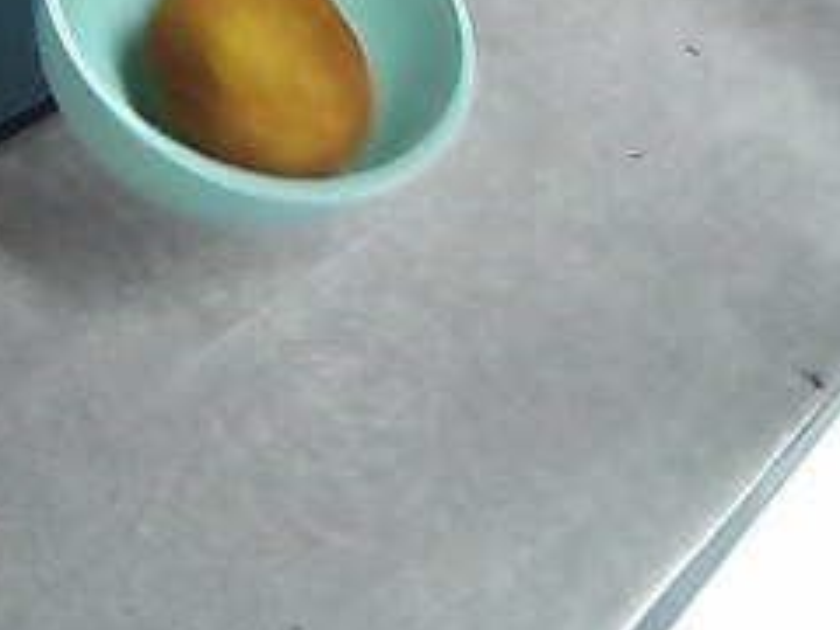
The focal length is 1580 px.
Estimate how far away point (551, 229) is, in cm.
56.1
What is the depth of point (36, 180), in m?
0.519
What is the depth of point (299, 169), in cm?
47.8
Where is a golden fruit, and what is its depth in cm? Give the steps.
Position in the image: (257, 64)
Edge pixels: (145, 61), (365, 61)
Size in pixels = 365 - 145 = 220 px
Physical size ≈ 6.9 cm
Depth = focal length × physical size / size in pixels = 1580 × 6.9 / 220 = 49.6 cm
